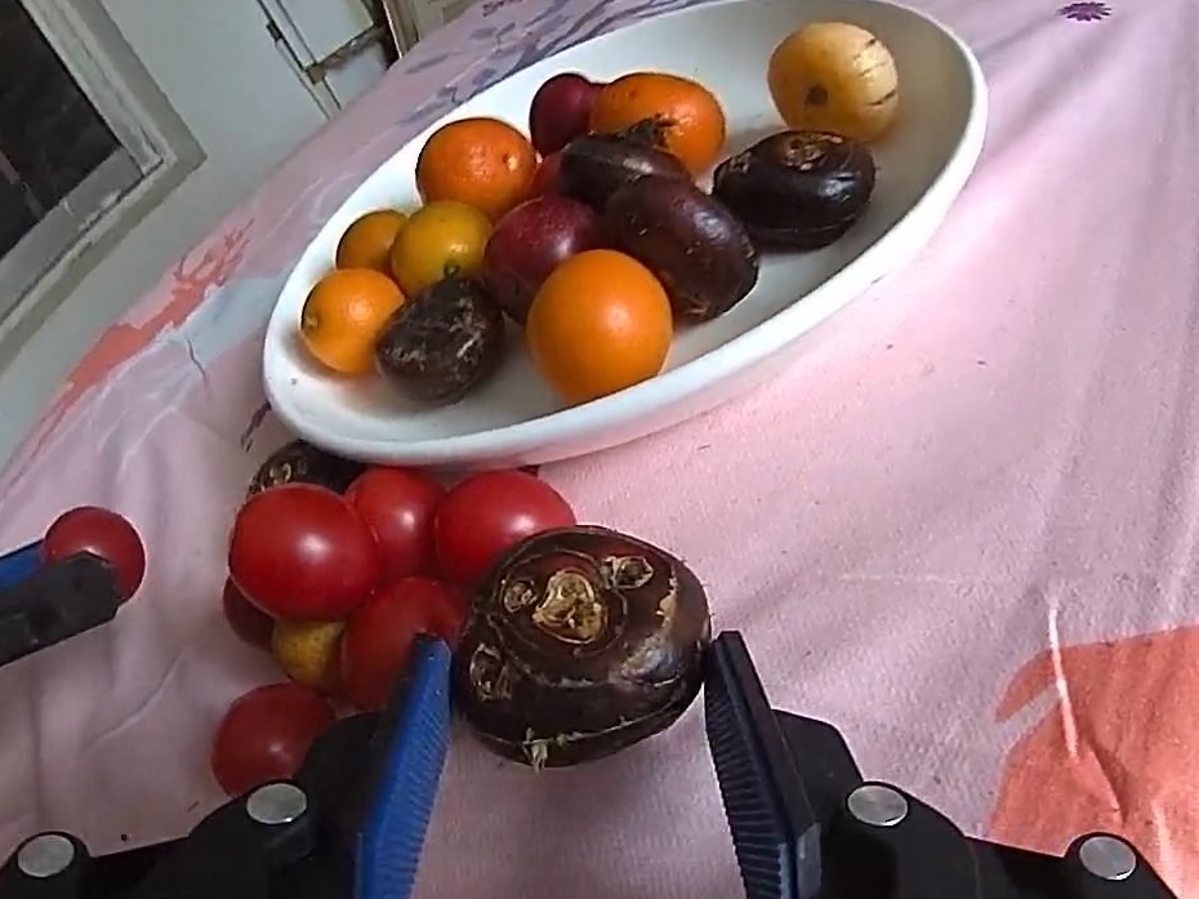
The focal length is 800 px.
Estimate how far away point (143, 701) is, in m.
0.212
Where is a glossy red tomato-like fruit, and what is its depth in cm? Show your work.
Location: (306, 563)
Edges: (304, 484), (304, 621)
Size in pixels = 621 − 484 = 137 px
Real size ≈ 2.8 cm
Depth = focal length × real size ÷ size in pixels = 800 × 2.8 ÷ 137 = 16.4 cm
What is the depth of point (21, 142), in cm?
110.7
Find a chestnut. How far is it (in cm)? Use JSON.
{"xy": [578, 655], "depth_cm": 11.6}
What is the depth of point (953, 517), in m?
0.144
